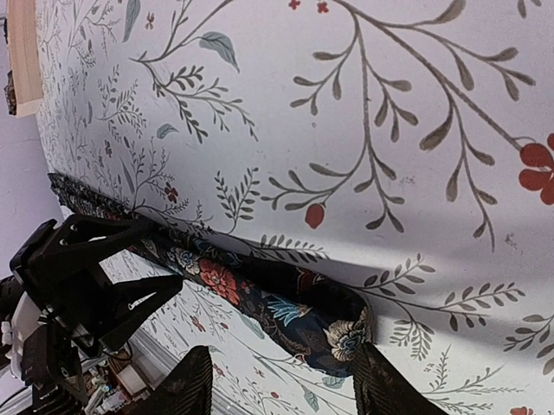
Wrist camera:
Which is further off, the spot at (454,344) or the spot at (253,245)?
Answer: spot at (253,245)
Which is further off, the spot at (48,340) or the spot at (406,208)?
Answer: spot at (48,340)
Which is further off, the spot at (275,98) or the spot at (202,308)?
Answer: spot at (202,308)
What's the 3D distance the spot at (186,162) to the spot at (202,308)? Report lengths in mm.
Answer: 116
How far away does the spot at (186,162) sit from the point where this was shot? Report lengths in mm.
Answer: 150
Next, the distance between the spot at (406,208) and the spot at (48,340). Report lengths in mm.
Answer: 192
